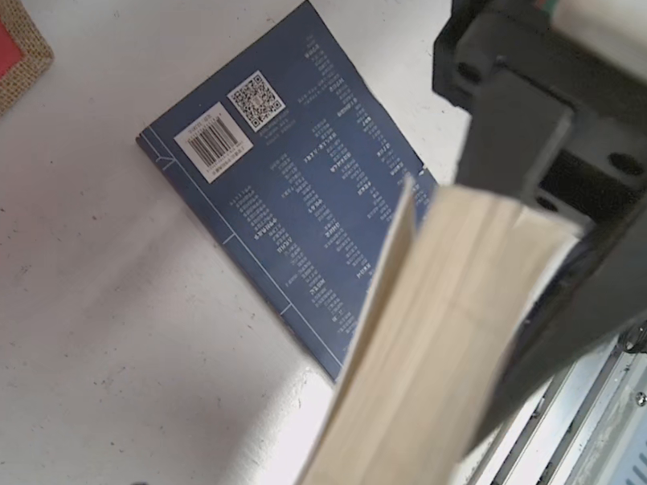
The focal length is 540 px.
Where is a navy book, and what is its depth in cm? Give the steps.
Location: (282, 152)
Opposite edges: (233, 259), (396, 127)
Apparent span = sqrt((396 - 233)**2 + (259 - 127)**2) = 210 px
Real span ~ 14.2 cm
Depth = focal length * real span / apparent span = 540 * 14.2 / 210 = 36.5 cm
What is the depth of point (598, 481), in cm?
38.1
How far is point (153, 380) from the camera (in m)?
0.303
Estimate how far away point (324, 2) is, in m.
0.376
